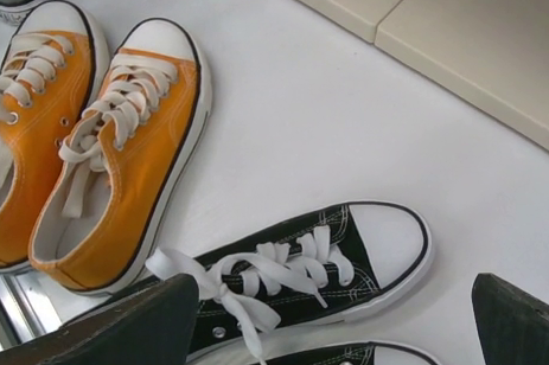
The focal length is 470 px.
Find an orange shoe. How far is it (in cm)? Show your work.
Pixel: (127, 151)
Edge pixels: (72, 134), (177, 180)
Apparent size = √((177 - 72)² + (180 - 134)²) = 115 px
Physical size ≈ 8.1 cm
Depth = focal length · physical size / apparent size = 470 · 8.1 / 115 = 33.1 cm
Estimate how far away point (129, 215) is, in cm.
33.2
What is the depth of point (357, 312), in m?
0.33
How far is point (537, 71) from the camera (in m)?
0.42
